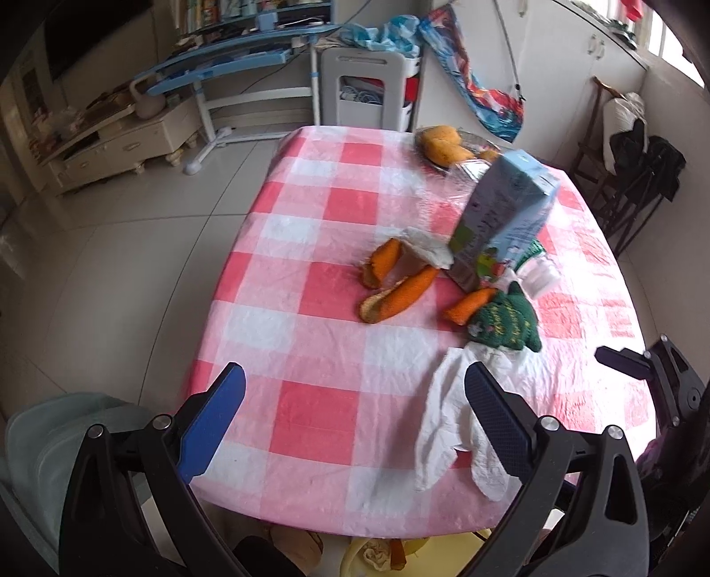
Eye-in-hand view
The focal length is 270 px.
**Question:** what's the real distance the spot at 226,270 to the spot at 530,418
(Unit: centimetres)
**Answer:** about 24.4 cm

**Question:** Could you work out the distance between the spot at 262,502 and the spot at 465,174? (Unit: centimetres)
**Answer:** about 33.1 cm

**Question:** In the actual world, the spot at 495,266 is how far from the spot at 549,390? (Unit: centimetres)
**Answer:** about 11.9 cm

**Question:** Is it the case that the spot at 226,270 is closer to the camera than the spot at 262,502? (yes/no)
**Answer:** no

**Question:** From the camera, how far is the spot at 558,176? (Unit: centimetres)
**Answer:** about 35.3 cm

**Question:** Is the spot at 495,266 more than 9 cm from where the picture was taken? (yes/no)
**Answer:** yes

